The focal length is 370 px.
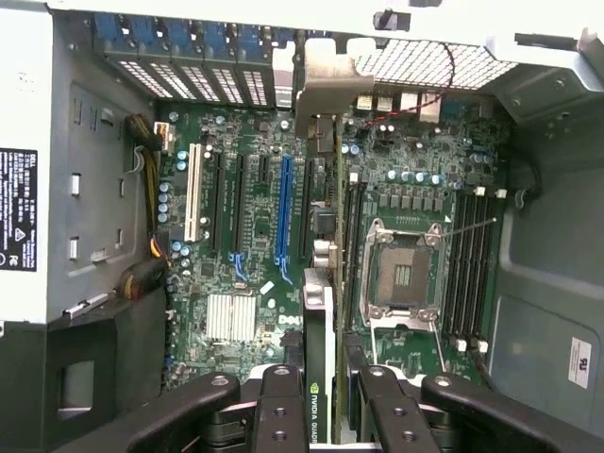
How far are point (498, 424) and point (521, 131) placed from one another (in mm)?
321

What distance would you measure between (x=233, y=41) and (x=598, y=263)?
272 mm

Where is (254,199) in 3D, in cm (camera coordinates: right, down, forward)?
(-4.3, -2.9, 34.4)

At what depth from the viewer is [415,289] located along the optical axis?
1.157ft

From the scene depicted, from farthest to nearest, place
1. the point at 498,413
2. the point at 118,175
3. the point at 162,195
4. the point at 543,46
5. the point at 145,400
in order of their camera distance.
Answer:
the point at 162,195 > the point at 145,400 > the point at 118,175 > the point at 543,46 > the point at 498,413

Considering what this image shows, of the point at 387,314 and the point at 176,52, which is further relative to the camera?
the point at 387,314

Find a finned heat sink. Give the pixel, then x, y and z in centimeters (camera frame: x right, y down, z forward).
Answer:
(231, 316), at (-6.5, 8.0, 34.7)

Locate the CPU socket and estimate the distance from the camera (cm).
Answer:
(400, 274), 35.2 cm

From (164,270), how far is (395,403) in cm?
24.8

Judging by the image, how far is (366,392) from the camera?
0.316 feet

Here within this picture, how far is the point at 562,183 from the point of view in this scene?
27.8 centimetres

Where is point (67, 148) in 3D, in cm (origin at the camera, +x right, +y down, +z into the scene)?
(-13.4, -4.7, 21.1)

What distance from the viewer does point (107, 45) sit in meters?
0.225

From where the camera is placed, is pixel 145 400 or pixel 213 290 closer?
pixel 145 400

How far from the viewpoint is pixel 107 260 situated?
26.8cm

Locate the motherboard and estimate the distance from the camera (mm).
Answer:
(245, 142), 341 mm

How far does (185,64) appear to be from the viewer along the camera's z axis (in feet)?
0.785

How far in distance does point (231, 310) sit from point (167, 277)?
2.60 inches

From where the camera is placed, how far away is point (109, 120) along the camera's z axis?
10.04 inches

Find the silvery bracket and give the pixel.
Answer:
(326, 86)

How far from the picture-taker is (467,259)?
352mm
